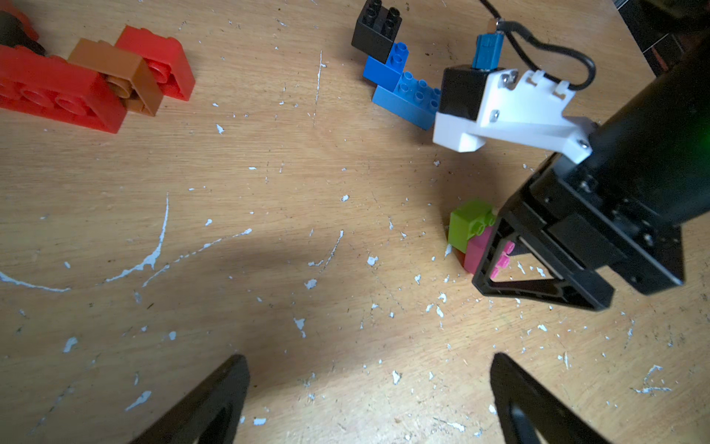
Prompt: please estimate depth for the black brick seen at (376, 28)
Response: 19.2 centimeters

Prompt: Tell which is farther away: the longer light-blue brick seen at (407, 100) or the orange-brown brick seen at (115, 73).
Response: The longer light-blue brick

Prompt: I'd like to know which is nearer the camera: the blue brick seen at (386, 69) or pixel (126, 88).
Response: Pixel (126, 88)

Prompt: Give the depth of the square red brick seen at (161, 58) relative to the camera.
Response: 16.2 centimeters

Prompt: the depth at pixel (67, 80)?
Response: 14.2 centimeters

Prompt: How far away does pixel (445, 92) sit from the point where this was shot?
Response: 16.4 centimeters

Prompt: Seen from the camera, which is farther off, pixel (262, 381) or pixel (281, 152)?
Response: Pixel (281, 152)

